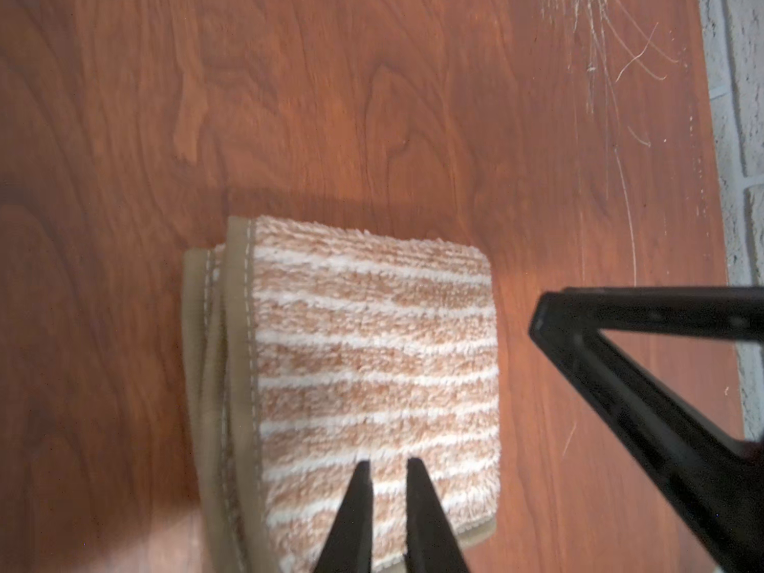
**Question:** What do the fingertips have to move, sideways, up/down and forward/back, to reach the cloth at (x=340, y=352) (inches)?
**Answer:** 0.7 inches left / 0.5 inches up / 1.2 inches forward.

